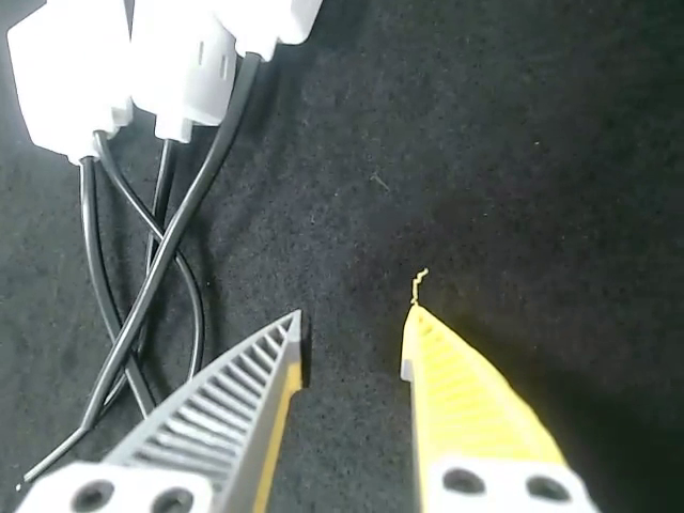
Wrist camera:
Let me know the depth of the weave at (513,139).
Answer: 13.2 centimetres
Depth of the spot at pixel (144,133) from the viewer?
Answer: 17.5 centimetres
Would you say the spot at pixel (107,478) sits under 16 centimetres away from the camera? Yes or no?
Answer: yes
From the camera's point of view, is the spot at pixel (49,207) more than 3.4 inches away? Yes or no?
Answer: yes
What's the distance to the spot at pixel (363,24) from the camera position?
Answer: 15.1 centimetres
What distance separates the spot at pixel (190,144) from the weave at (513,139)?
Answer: 10.4 centimetres
